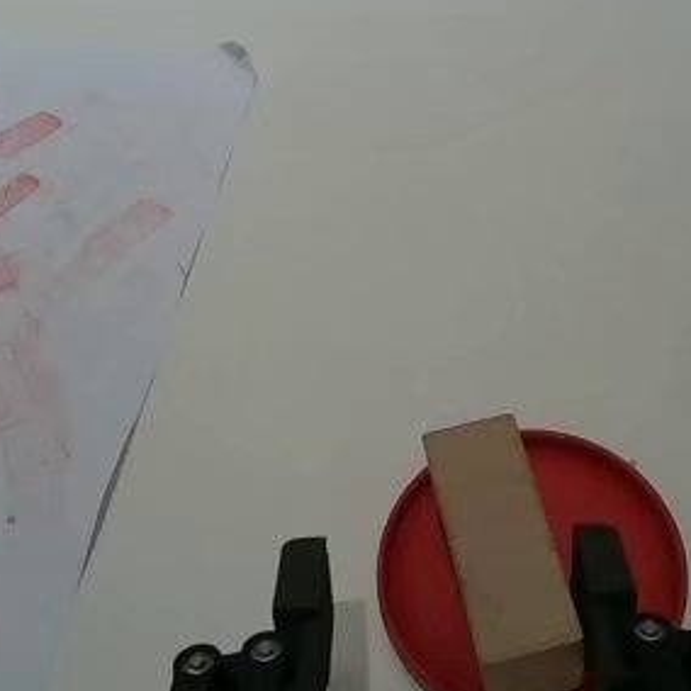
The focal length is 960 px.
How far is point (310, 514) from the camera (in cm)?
22.0
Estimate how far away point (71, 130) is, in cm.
29.0
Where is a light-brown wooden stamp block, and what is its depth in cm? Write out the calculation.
Pixel: (502, 553)
Edges: (458, 573), (555, 548)
Size in pixels = √((555 - 458)² + (573 - 548)²) = 100 px
True size ≈ 1.7 cm
Distance from the camera = focal length × true size / size in pixels = 960 × 1.7 / 100 = 16.3 cm
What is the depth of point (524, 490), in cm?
17.1
